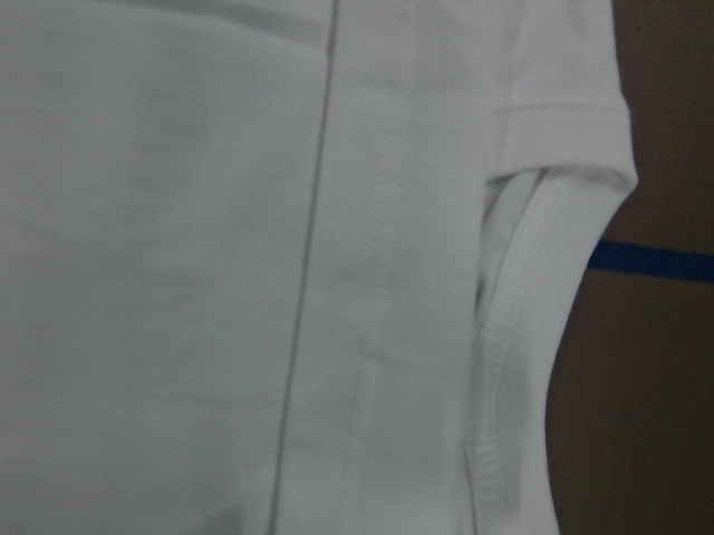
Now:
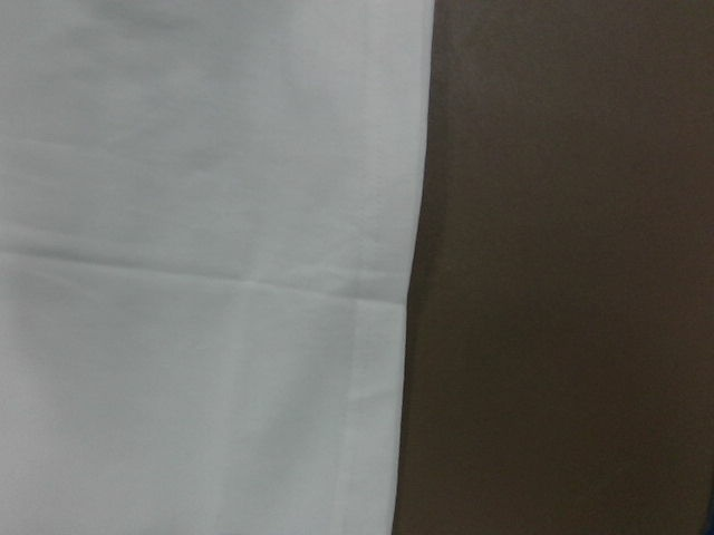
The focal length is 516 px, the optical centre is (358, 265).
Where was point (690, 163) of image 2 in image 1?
out of view
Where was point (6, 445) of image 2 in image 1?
out of view
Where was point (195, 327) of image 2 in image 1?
out of view
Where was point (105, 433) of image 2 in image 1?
out of view
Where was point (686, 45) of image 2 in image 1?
out of view
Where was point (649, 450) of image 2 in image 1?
out of view
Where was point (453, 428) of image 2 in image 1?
out of view
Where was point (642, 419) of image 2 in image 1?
out of view
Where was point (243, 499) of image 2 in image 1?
out of view
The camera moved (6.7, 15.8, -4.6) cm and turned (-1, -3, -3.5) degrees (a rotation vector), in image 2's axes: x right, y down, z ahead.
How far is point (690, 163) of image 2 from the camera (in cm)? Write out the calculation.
Match in image 1: out of view, so can't triangulate
Depth by eye ≈ 23.2 cm
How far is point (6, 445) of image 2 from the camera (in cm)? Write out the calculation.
Match in image 1: out of view, so can't triangulate
Depth by eye ≈ 18.7 cm
